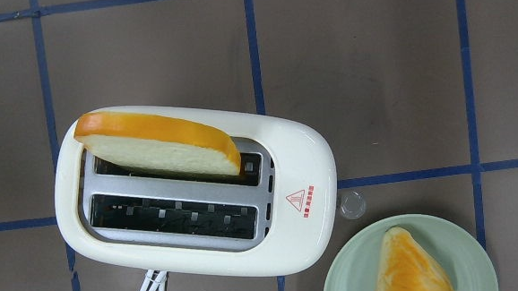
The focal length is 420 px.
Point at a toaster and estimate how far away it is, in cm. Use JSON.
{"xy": [259, 222], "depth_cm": 32.5}
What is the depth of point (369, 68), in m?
0.474
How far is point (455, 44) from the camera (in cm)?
47.1
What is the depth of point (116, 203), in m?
0.340
